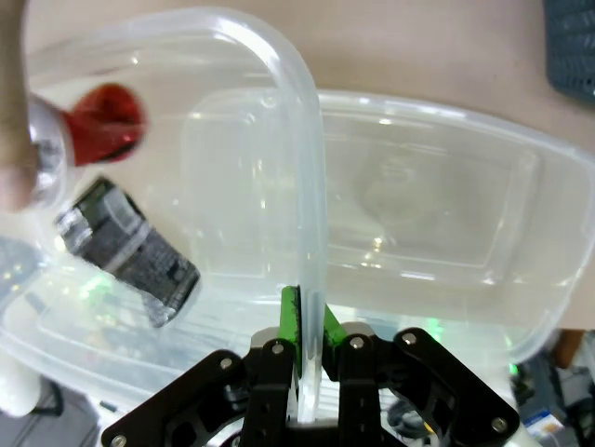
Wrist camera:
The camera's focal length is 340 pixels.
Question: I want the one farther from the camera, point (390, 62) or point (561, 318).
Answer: Point (561, 318) lies farther out.

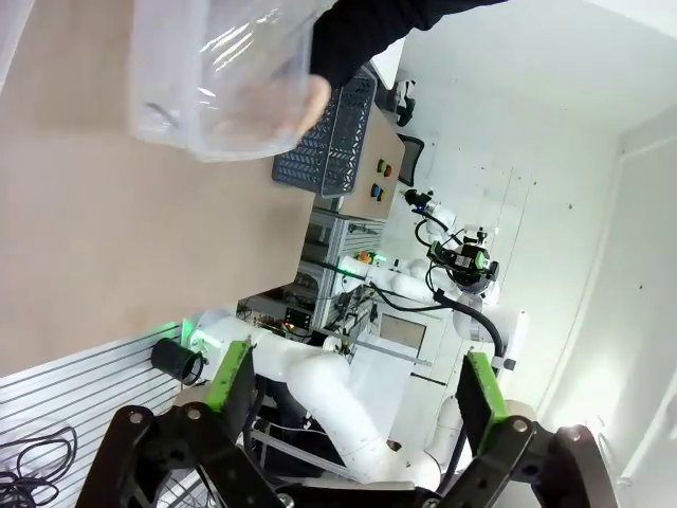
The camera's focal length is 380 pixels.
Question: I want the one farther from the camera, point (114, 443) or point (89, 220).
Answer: Point (89, 220) lies farther out.

